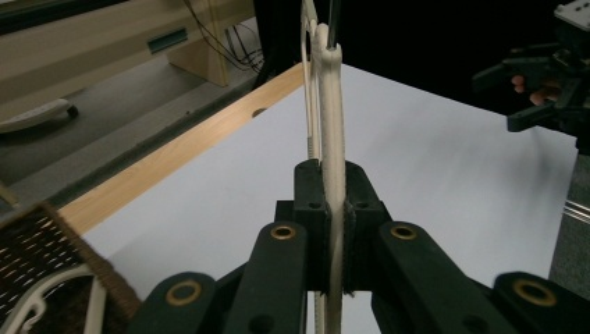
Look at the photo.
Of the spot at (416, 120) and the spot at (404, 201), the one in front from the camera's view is the spot at (404, 201).
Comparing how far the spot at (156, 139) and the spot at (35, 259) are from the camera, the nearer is the spot at (35, 259).
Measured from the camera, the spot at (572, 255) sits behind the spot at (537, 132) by 54.4 cm.
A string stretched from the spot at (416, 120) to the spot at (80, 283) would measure 57.2 cm.
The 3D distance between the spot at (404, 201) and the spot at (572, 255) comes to 108.5 cm.
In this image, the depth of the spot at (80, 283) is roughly 35.1 cm.
